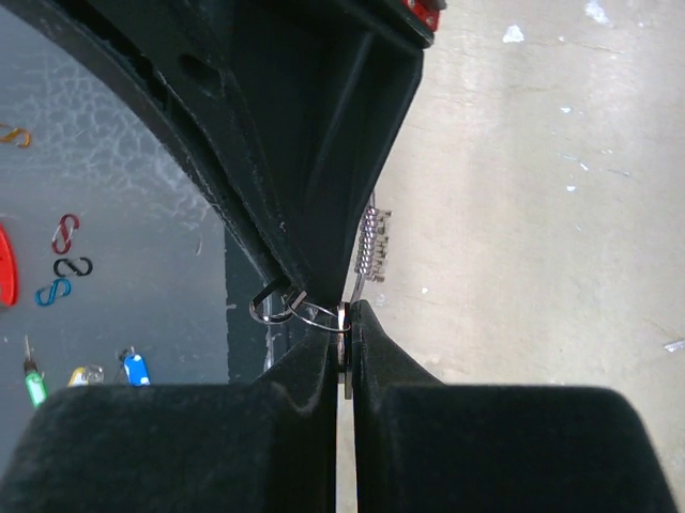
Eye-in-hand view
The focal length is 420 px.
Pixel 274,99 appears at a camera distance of 3.9 inches.
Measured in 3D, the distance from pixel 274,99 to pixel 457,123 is 13.4 inches.
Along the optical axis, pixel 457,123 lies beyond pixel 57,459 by 14.6 inches.
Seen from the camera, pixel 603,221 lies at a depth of 15.0 inches.
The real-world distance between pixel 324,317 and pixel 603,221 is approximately 14.1 inches.
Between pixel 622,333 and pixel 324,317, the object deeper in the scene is pixel 622,333.
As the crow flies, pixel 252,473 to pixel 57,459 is 0.6 inches.
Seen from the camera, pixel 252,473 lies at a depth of 1.2 inches.
